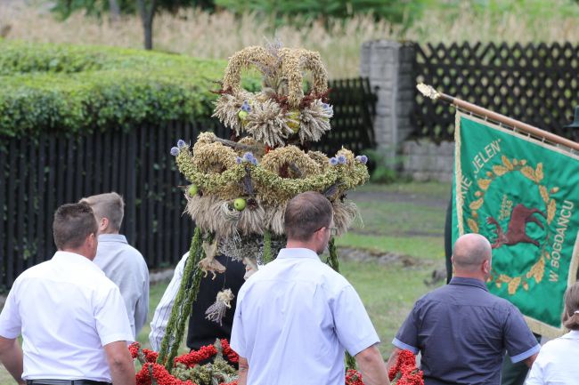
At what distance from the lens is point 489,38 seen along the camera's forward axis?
43.8m

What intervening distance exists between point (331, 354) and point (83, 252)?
1.71 metres

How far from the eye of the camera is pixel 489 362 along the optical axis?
10.6m

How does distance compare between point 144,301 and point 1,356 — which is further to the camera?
point 144,301

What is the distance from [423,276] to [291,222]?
15.1 m

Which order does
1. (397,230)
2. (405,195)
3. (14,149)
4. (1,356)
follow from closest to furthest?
(1,356)
(14,149)
(397,230)
(405,195)

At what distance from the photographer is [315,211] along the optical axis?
8.81 m

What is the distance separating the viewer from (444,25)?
46.7m

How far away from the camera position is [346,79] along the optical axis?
38.3 metres

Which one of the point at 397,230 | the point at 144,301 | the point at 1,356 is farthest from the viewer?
the point at 397,230

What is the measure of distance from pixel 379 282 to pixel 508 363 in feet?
29.9

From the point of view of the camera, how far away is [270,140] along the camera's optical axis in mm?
10523

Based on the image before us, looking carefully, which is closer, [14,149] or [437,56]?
[14,149]

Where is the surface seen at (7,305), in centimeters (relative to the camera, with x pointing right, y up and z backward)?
(-136, -54, -998)

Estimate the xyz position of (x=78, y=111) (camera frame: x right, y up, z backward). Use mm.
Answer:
(-2116, 814, -20844)

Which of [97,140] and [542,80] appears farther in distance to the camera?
[542,80]

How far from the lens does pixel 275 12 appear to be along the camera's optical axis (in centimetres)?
5353

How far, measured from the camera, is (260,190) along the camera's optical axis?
10352 mm

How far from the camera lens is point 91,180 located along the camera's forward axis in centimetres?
2195

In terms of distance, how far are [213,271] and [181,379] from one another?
60 centimetres

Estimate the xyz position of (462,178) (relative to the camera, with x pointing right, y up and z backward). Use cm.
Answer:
(127, 10, -1527)

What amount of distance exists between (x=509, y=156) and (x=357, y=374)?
5.07m

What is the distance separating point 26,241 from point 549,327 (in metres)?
7.50
